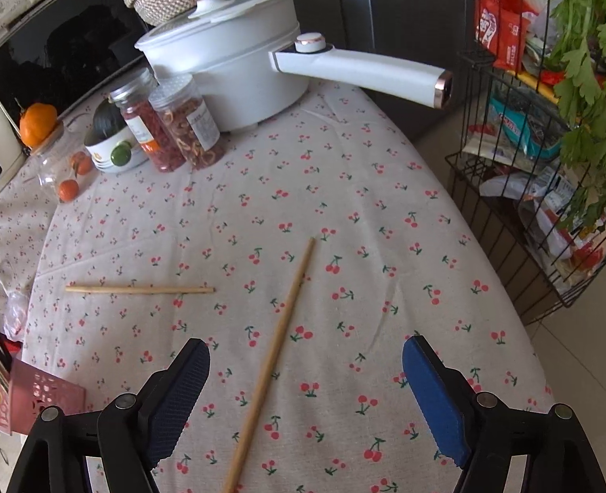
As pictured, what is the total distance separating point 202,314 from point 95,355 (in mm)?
148

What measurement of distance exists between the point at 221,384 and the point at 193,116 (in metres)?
0.290

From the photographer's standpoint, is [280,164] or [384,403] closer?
[384,403]

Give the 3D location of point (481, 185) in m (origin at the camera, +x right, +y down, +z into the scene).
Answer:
(0.264, -0.092, 0.370)

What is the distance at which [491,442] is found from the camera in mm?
49

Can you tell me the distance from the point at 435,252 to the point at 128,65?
2.201 ft

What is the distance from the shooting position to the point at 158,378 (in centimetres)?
8.0

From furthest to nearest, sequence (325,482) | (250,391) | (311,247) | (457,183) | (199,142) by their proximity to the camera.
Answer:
1. (457,183)
2. (199,142)
3. (311,247)
4. (250,391)
5. (325,482)

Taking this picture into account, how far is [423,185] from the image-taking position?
28.5cm

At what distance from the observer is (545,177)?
0.255 metres

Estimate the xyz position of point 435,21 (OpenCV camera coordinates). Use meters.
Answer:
(0.313, -0.545, 0.494)

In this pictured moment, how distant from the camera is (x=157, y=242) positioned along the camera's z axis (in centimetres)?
31.3

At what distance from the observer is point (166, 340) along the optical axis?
0.244 m

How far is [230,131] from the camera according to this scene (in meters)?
0.405

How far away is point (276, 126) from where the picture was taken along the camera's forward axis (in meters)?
0.390

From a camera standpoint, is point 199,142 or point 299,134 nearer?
point 199,142

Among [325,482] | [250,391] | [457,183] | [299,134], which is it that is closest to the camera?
[325,482]

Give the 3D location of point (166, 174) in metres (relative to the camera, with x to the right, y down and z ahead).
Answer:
(-0.197, -0.105, 0.383)

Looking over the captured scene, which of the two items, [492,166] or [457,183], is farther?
[457,183]

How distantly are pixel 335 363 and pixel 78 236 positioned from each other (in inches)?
16.23

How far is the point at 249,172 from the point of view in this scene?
1.133 feet

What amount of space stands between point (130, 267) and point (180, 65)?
253 millimetres

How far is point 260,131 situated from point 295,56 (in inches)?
4.98
